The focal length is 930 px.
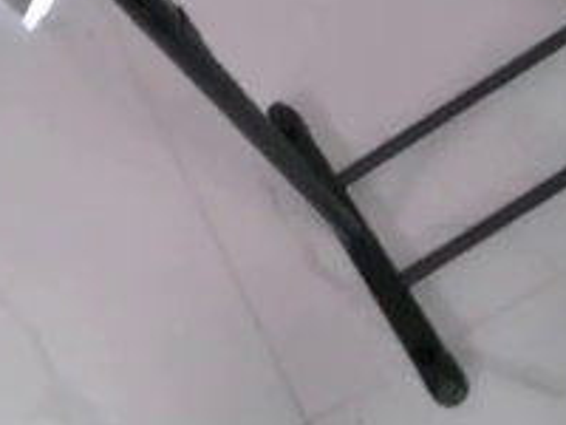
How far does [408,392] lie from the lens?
1.03 m

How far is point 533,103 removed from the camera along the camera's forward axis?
1078 mm

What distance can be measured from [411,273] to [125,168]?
40.5cm

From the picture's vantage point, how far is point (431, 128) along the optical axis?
110.5cm

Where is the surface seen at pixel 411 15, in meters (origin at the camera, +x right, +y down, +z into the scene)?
(0.162, -0.251, 1.157)

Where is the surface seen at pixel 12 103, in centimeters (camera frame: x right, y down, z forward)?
(-39.2, -15.8, 130.2)

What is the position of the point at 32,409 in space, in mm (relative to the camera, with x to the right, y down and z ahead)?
(-312, 242, 1158)

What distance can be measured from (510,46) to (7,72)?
28.13 inches

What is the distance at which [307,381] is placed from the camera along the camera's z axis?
106.3 cm

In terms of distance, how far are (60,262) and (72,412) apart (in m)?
0.19

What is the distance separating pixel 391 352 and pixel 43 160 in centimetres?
54.7

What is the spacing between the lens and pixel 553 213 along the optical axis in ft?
3.41

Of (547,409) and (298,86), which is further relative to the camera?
(298,86)

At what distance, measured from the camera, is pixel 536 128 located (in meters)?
1.07

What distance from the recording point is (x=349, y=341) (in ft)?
3.49

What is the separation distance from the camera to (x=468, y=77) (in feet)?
3.64

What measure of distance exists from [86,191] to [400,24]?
18.41 inches

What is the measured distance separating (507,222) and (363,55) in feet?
0.92

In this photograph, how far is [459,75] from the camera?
111.5 cm
